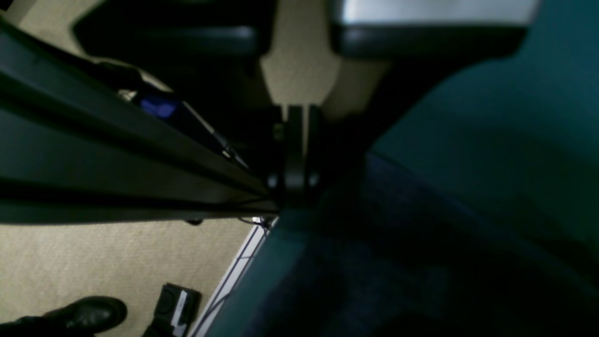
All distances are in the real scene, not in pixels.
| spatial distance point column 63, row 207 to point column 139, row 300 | 959 mm. |
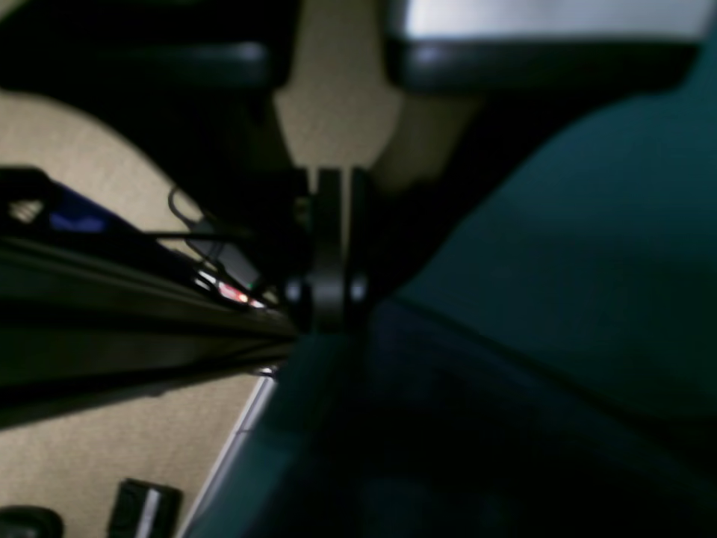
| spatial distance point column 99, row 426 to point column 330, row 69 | 997 mm. |
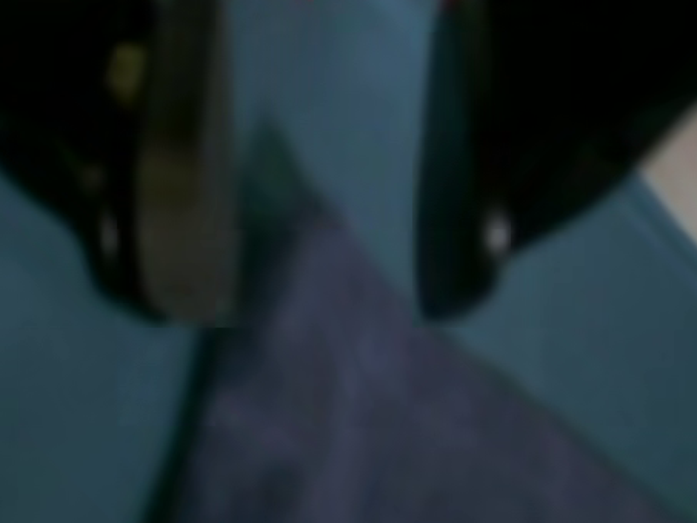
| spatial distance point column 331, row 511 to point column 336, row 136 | 101 mm. |
